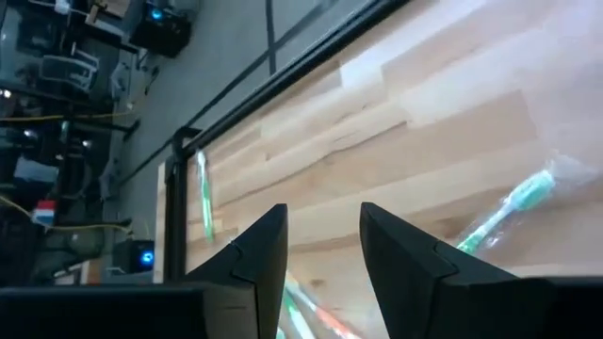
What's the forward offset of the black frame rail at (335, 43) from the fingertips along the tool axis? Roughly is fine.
The gripper's remaining advance to be level with the black frame rail at (335, 43) is 13 in.
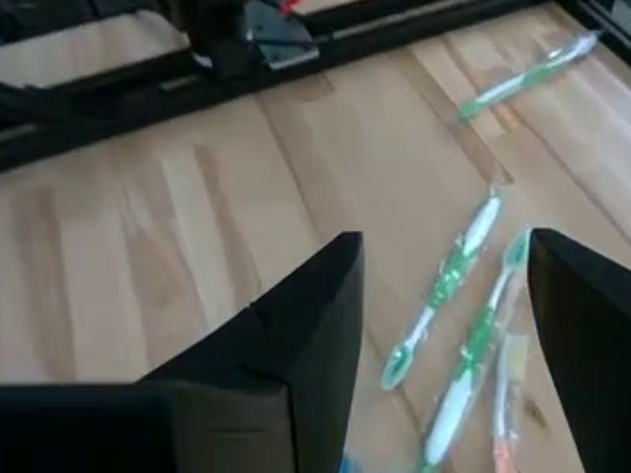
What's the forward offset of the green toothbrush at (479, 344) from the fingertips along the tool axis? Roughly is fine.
The gripper's remaining advance to be level with the green toothbrush at (479, 344) is 9 in.
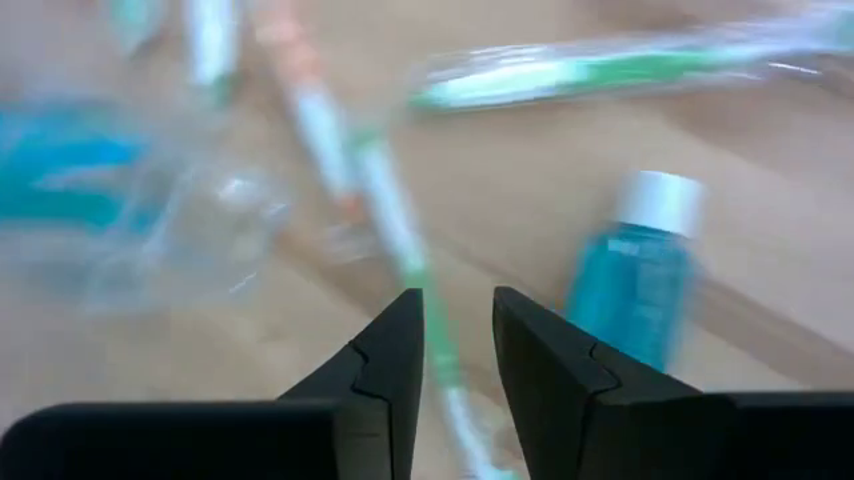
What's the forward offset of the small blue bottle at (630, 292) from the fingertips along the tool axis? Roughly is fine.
The gripper's remaining advance to be level with the small blue bottle at (630, 292) is 2 in.
